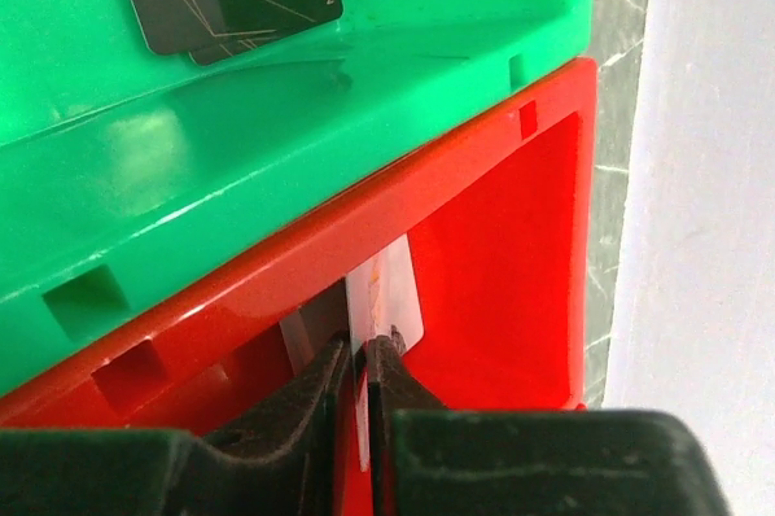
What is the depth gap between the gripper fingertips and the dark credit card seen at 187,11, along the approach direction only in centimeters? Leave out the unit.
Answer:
4.6
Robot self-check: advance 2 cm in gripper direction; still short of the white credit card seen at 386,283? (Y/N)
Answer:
Y.
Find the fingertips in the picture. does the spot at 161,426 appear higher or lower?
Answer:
Lower.
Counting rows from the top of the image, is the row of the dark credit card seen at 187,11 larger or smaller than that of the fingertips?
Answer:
Smaller.
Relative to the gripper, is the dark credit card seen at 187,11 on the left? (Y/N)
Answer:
Y.
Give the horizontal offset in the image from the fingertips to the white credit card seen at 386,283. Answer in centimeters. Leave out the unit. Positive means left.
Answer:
-0.5
